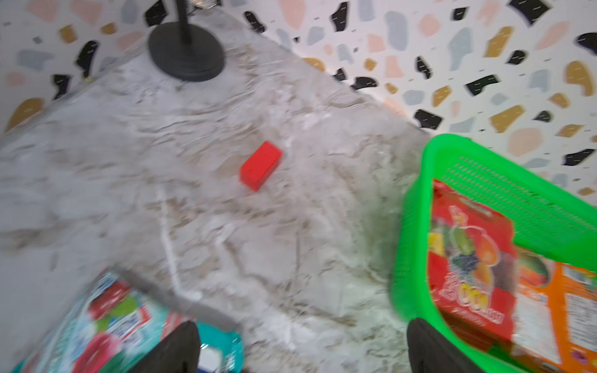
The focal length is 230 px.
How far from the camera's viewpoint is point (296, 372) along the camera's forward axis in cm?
22.4

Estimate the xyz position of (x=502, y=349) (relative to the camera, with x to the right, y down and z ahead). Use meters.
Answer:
(0.233, 0.174, 0.246)

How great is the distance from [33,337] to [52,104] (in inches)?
11.87

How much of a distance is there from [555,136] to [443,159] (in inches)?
10.49

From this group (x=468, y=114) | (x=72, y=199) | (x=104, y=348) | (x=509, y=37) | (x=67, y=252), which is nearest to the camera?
(x=104, y=348)

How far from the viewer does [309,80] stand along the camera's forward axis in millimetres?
434

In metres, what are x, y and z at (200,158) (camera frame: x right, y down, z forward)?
(-0.128, -0.034, 0.308)

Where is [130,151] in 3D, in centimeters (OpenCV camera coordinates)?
(-20.5, -4.0, 28.8)

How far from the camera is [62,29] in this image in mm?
322

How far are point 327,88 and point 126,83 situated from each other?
1.025 ft

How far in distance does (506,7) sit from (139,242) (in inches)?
21.35

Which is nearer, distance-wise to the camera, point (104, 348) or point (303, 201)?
point (104, 348)

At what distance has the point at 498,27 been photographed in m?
0.340

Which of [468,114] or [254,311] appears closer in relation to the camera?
[254,311]

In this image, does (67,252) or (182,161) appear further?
(182,161)

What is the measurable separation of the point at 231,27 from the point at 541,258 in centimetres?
59.5

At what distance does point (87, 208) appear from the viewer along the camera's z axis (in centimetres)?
24.7

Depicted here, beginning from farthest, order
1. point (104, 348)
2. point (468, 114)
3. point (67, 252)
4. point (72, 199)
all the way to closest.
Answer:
point (468, 114) > point (72, 199) > point (67, 252) > point (104, 348)

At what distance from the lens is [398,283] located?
262 millimetres

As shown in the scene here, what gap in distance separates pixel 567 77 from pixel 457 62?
0.148 meters

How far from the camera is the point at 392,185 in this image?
371 mm

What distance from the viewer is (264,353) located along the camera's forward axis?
225mm

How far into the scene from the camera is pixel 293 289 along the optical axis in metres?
0.260
